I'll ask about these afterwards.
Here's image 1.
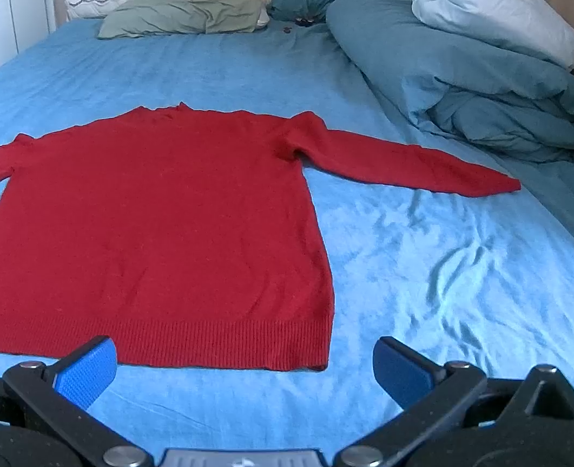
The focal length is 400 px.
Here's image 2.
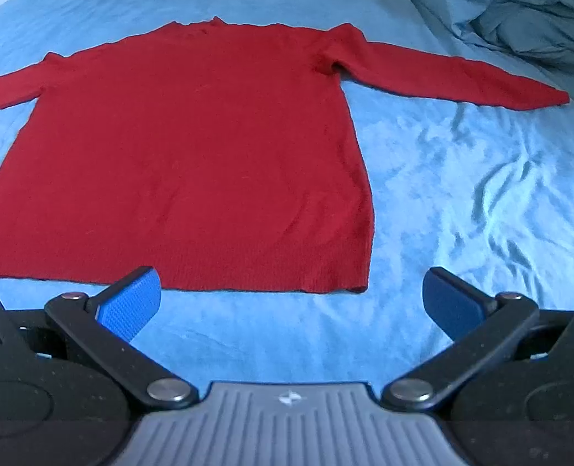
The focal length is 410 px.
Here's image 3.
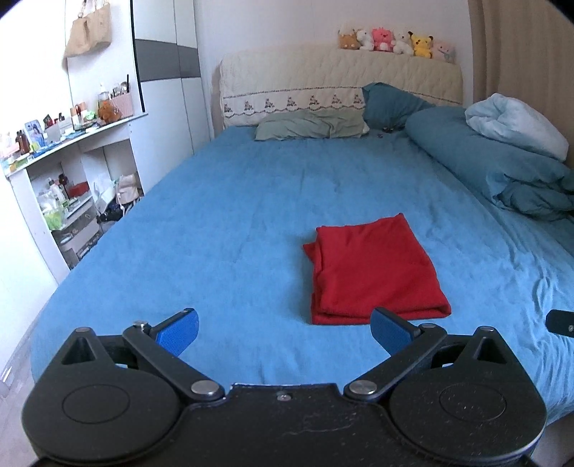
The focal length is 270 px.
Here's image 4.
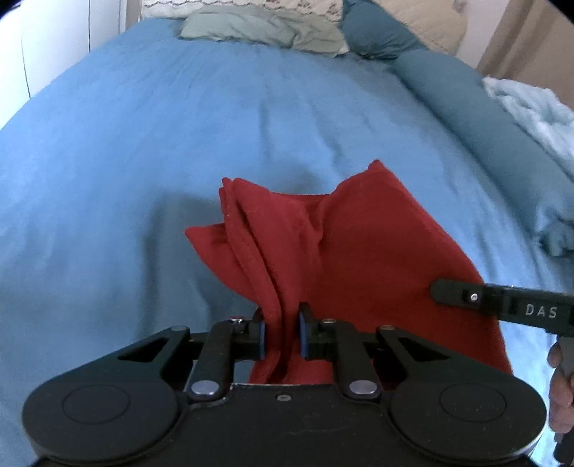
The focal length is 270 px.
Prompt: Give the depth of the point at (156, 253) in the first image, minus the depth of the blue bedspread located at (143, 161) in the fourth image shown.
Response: 15.8 cm

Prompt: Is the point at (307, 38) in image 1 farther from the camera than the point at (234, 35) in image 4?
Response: Yes

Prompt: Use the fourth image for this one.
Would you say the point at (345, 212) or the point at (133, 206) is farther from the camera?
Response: The point at (133, 206)

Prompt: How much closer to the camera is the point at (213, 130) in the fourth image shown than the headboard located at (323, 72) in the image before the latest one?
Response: 116.2 cm

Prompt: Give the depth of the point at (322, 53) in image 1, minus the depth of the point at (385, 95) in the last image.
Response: 50.0 cm

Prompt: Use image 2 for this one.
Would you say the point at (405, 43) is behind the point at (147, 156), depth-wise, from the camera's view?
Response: Yes

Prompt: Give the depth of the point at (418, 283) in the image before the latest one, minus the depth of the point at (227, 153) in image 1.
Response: -20.6 cm

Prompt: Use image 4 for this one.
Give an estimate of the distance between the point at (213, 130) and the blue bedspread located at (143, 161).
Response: About 12.7 cm

